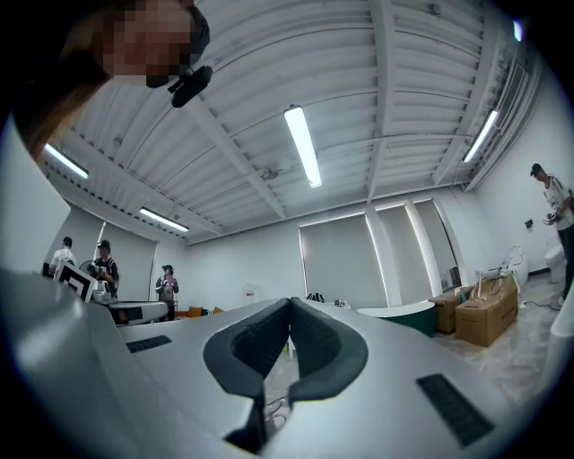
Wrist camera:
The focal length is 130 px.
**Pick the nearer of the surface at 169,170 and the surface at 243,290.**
The surface at 169,170

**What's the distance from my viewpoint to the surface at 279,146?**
2.24 metres

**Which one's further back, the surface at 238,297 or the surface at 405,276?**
The surface at 238,297

